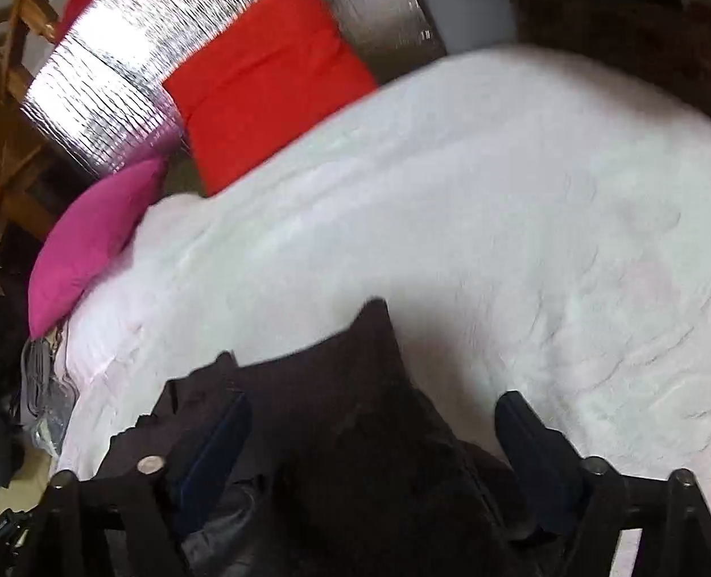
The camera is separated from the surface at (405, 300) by 23.8 cm.
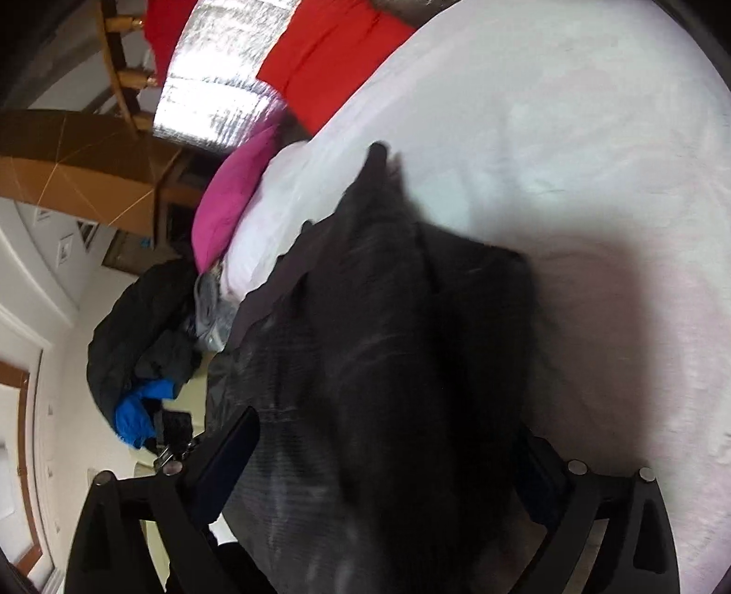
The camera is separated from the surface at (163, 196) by 87.7 cm.
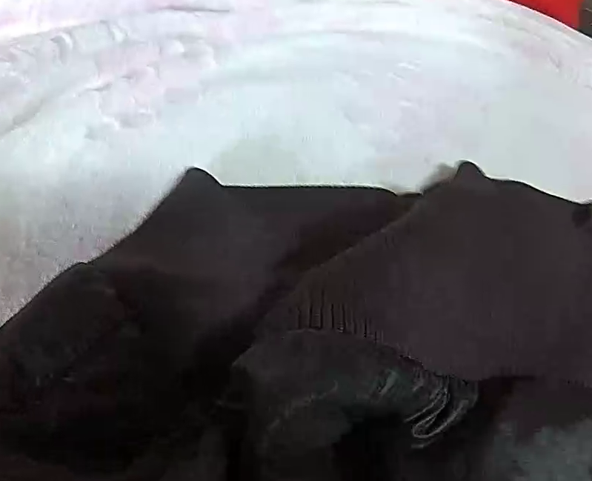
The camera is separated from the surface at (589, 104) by 31.0 cm.
